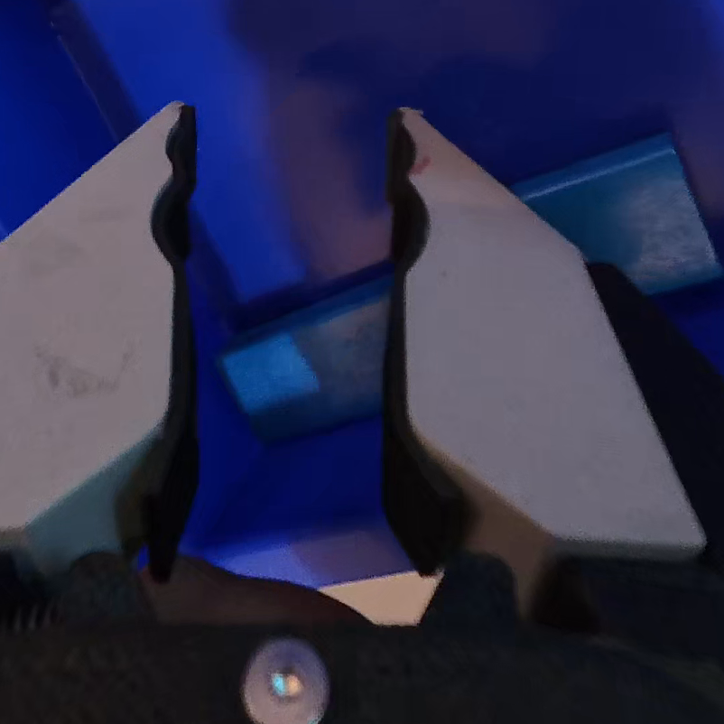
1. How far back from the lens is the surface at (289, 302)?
8.0 in.
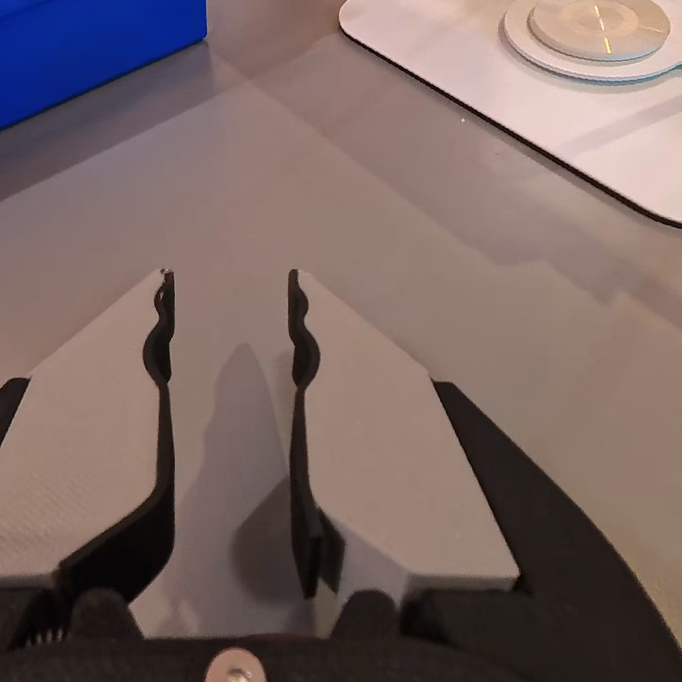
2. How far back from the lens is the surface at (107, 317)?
4.0 in.
